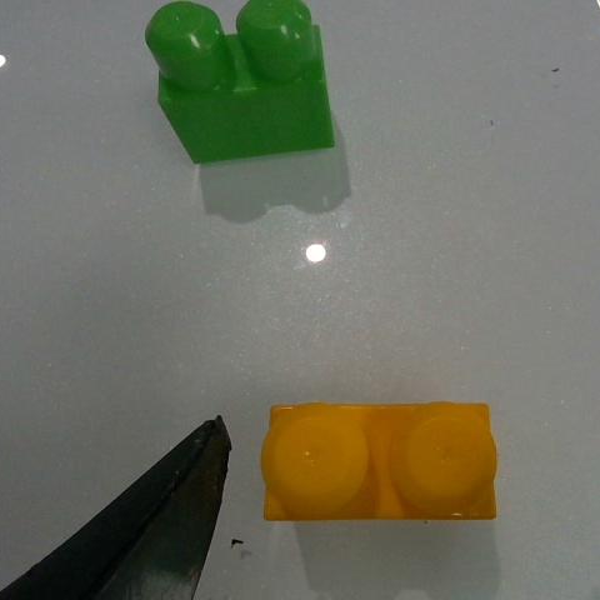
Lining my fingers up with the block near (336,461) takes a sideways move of 1.7 cm left.
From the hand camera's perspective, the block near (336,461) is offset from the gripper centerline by 2.0 cm down.
